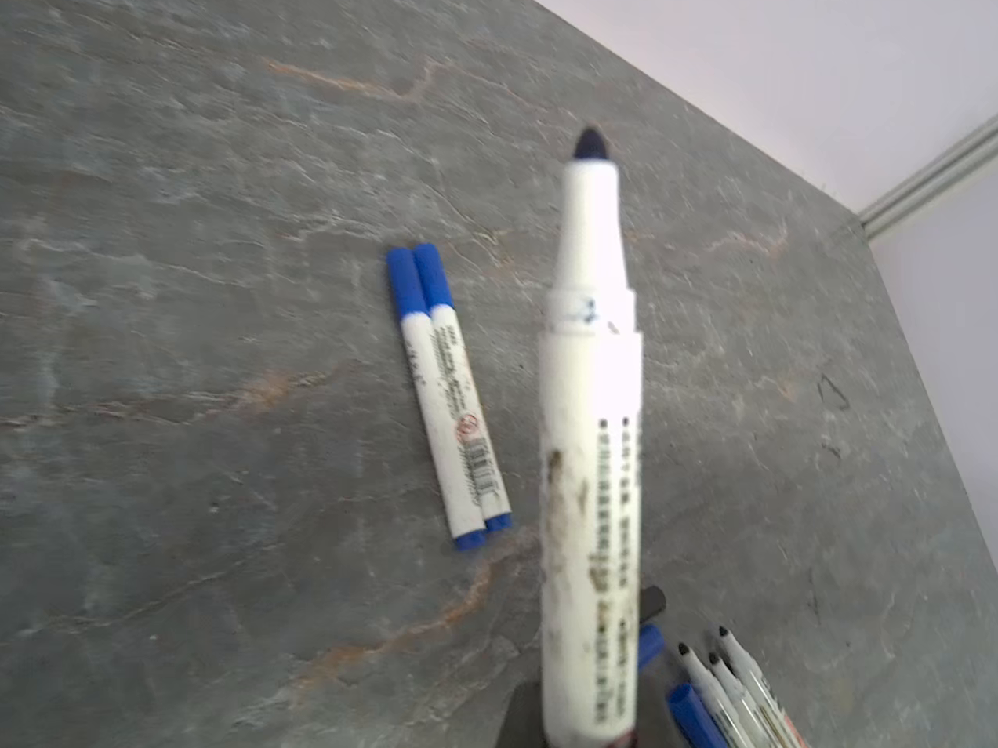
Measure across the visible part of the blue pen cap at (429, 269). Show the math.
Actual span ≈ 3.2 cm
Endpoints: (422, 243), (440, 304)
Span in pixels = sqrt((440 - 422)^2 + (304 - 243)^2) = 64 px
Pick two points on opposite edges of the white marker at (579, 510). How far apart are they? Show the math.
Actual span ≈ 1.2 cm
Endpoints: (542, 510), (638, 510)
Span in pixels = 638 - 542 = 96 px
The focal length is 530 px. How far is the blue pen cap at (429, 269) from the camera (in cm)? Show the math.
Depth = focal length * actual span / span in pixels = 530 * 3.2 / 64 = 26.5 cm
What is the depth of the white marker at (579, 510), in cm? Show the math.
Depth = focal length * actual span / span in pixels = 530 * 1.2 / 96 = 6.6 cm
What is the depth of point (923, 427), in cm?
58.2
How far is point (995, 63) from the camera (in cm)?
58.6
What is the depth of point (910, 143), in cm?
66.0
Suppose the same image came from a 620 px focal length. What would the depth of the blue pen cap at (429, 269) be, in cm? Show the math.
Depth = focal length * actual span / span in pixels = 620 * 3.2 / 64 = 31.0 cm
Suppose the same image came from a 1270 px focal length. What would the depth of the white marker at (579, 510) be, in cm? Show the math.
Depth = focal length * actual span / span in pixels = 1270 * 1.2 / 96 = 15.9 cm
